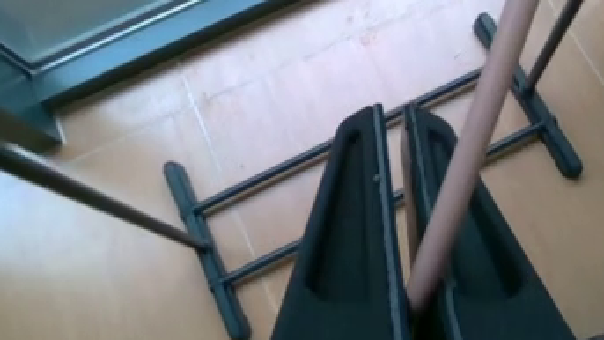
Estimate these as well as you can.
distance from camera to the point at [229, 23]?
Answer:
1301 millimeters from the camera.
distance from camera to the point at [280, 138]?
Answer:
1235 millimeters from the camera.
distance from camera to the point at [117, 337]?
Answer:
1185 millimeters from the camera.
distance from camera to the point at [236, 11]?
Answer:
1285 millimeters from the camera.
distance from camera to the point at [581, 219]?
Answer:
1087 millimeters from the camera.
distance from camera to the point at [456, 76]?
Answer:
1208 millimeters from the camera.
